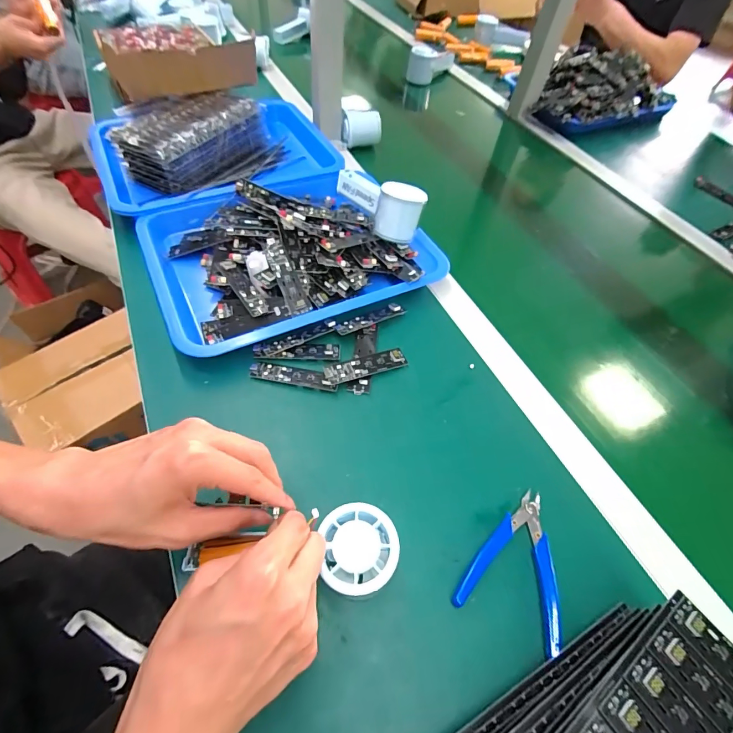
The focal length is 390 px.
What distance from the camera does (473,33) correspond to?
107.7 centimetres

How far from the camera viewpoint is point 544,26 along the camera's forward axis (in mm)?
715

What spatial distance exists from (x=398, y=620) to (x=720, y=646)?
0.204 metres

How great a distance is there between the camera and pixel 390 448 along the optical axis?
375 mm

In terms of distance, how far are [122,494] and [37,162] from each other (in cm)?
123.8

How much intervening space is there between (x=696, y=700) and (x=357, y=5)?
180.0 centimetres

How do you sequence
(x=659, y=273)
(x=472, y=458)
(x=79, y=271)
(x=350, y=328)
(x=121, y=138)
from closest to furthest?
(x=472, y=458), (x=350, y=328), (x=121, y=138), (x=659, y=273), (x=79, y=271)

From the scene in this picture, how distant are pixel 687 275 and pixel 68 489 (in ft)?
4.320

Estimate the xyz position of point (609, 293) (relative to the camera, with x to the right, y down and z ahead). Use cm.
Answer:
(74.7, -22.4, 119.5)

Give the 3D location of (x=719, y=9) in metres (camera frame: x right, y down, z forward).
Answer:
(0.935, -0.947, 1.029)

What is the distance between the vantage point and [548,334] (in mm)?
1418

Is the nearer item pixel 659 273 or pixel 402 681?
pixel 402 681

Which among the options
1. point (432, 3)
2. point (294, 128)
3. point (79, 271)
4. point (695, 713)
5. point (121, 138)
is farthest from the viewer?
point (79, 271)

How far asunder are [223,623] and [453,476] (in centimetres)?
22.6

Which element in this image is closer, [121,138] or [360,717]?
[360,717]

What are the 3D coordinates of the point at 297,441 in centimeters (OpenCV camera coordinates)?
(-6.7, 7.3, 37.6)

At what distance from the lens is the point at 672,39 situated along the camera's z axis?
40.35 inches

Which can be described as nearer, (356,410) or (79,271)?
(356,410)

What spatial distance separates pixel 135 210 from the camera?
491 mm

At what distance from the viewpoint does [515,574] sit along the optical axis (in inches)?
12.37

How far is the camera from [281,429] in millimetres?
380

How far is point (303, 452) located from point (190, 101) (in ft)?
1.862

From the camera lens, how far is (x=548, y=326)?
140.5 centimetres
